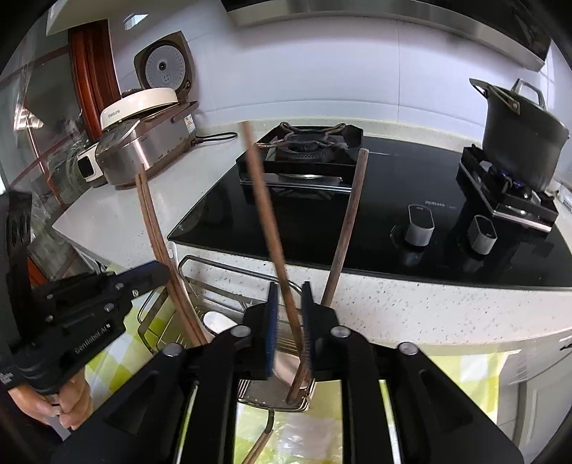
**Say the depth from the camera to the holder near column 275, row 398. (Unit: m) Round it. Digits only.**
0.19

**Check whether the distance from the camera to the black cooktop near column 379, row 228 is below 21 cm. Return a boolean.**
false

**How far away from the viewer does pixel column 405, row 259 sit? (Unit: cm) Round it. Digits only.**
23

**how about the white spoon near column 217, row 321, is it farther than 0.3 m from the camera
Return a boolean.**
false

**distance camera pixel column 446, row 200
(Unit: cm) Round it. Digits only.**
30

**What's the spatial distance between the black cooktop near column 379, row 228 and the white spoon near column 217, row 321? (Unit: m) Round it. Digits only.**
0.22

